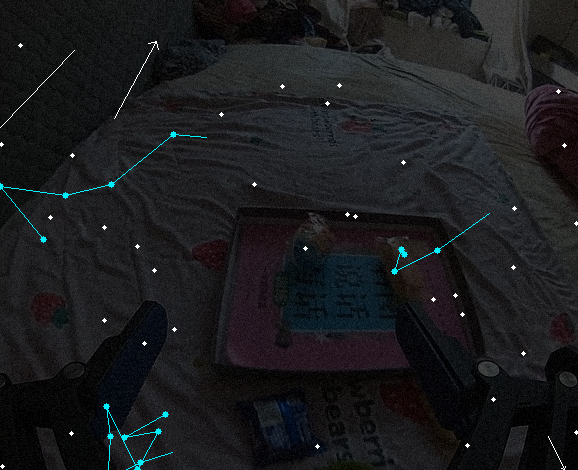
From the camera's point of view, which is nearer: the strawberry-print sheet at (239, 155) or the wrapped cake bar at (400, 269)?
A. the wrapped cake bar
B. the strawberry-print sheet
A. the wrapped cake bar
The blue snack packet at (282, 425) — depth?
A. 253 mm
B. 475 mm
A. 253 mm
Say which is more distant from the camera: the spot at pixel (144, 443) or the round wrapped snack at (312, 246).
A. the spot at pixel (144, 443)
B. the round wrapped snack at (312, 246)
B. the round wrapped snack at (312, 246)
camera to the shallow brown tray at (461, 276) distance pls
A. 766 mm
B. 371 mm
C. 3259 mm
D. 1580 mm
B. 371 mm
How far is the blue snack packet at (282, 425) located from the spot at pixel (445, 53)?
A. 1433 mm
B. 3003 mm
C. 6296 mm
B. 3003 mm
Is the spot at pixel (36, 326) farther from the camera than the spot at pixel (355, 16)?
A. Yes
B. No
B. No
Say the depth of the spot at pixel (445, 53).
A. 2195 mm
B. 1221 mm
A. 2195 mm
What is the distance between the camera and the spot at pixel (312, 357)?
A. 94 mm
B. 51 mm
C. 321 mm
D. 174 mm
C. 321 mm
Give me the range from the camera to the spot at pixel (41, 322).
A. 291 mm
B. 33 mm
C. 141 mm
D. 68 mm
A. 291 mm
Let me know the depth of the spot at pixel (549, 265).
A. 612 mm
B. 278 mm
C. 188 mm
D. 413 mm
D. 413 mm
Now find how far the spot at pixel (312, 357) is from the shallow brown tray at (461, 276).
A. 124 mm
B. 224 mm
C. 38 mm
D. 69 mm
B. 224 mm
